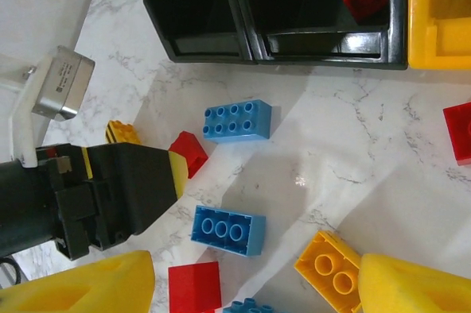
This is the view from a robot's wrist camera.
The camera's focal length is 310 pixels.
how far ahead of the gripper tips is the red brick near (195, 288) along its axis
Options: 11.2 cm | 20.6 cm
11.2 cm
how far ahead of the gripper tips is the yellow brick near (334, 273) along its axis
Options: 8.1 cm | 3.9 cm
8.1 cm
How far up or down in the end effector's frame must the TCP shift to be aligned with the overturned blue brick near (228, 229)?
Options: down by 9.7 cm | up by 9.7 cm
down by 9.7 cm
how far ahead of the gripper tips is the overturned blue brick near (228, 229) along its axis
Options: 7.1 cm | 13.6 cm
13.6 cm
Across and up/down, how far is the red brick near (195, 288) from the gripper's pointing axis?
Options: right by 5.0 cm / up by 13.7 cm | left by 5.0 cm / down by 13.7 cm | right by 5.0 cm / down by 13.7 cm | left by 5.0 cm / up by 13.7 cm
left by 5.0 cm / down by 13.7 cm
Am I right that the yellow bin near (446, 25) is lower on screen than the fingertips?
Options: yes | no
no
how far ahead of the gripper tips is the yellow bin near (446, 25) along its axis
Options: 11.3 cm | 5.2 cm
11.3 cm
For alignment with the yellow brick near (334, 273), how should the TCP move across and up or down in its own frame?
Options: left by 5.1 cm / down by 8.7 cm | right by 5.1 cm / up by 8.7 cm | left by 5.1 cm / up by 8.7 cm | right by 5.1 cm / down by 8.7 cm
right by 5.1 cm / down by 8.7 cm
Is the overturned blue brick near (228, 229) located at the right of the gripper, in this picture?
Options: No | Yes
No
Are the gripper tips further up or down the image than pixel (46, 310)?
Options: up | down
up
